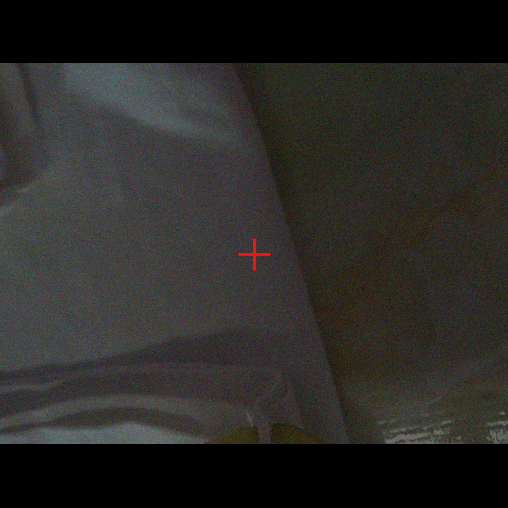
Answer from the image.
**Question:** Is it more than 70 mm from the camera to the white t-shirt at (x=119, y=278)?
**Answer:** Yes.

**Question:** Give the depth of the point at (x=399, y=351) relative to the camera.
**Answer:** 103 mm.

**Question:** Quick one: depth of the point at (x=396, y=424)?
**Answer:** 107 mm.

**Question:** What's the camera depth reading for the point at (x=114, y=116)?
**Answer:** 112 mm.

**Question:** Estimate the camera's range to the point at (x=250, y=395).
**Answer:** 109 mm.

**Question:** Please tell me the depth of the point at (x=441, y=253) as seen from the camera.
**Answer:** 96 mm.

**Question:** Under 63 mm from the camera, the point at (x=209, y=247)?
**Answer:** No.

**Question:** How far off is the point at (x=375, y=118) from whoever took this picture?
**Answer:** 96 mm.

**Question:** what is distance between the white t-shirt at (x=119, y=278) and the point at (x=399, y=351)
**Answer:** 75 mm.

